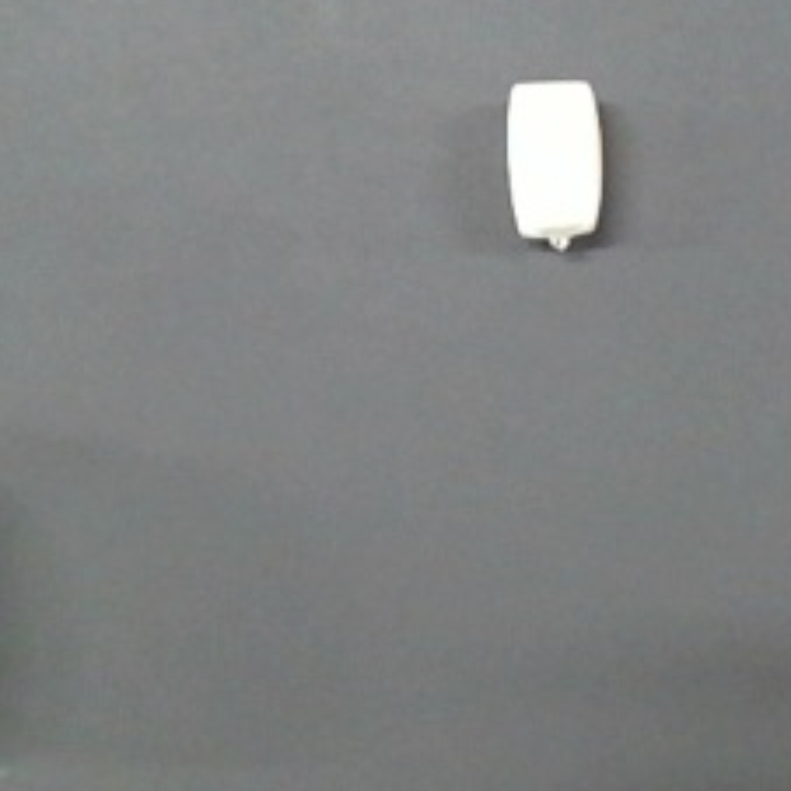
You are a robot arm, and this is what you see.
Can u tell how long the bun @ (x=551, y=162) is
Round it. Answer: 7 centimetres
I'm curious how wide the bun @ (x=551, y=162) is. Round it. Answer: 4 centimetres
how far away is the bun @ (x=551, y=162) from the camera in this shot
Round it. Answer: 56 centimetres
